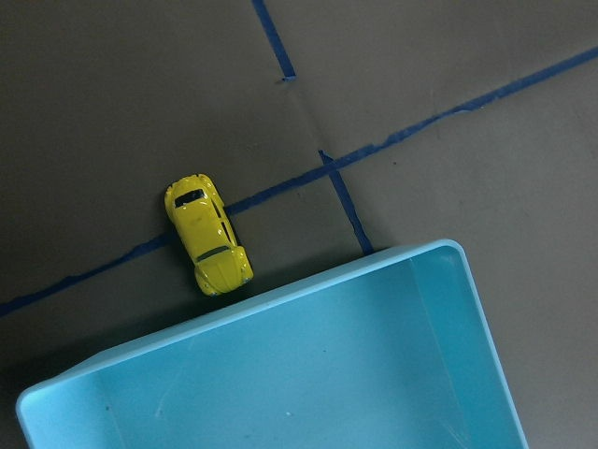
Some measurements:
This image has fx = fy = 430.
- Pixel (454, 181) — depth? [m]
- 0.431 m
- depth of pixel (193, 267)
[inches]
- 15.7 in
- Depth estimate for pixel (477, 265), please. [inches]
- 17.0 in
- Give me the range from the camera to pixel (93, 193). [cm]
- 39.7 cm
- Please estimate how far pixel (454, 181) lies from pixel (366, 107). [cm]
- 11.5 cm
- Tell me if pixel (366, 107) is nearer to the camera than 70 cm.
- Yes
